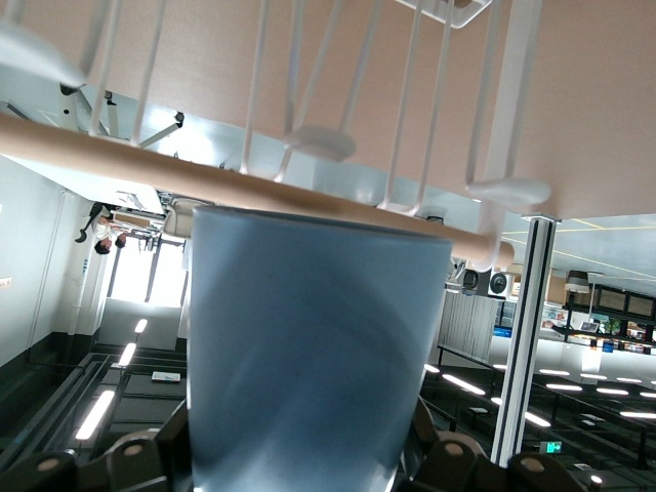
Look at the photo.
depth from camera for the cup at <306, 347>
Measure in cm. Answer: The depth is 9.5 cm.
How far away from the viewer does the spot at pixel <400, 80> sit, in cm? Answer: 36.6 cm.
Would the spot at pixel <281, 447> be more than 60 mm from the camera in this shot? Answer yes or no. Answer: yes
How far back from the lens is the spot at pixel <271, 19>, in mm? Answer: 309 mm.
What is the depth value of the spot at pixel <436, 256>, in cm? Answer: Estimated at 9.7 cm.
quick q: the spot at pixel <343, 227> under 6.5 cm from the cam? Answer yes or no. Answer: no
